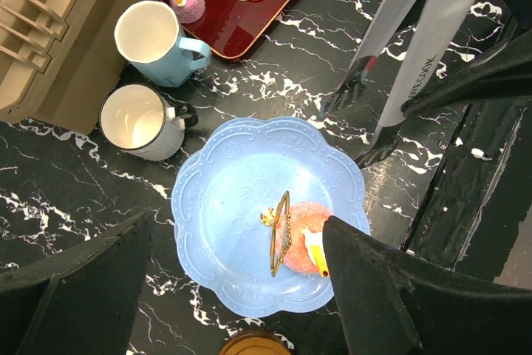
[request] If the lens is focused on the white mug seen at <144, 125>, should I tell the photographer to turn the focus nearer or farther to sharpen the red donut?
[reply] Nearer
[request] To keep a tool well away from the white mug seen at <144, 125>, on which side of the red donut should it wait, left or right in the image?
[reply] Right
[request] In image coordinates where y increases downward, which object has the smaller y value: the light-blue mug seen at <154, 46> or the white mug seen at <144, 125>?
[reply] The light-blue mug
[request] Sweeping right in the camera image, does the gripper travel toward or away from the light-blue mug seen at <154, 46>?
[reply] Away from
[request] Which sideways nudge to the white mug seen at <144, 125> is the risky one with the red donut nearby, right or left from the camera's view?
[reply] Right
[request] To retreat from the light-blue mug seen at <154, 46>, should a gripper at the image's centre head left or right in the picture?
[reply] Right
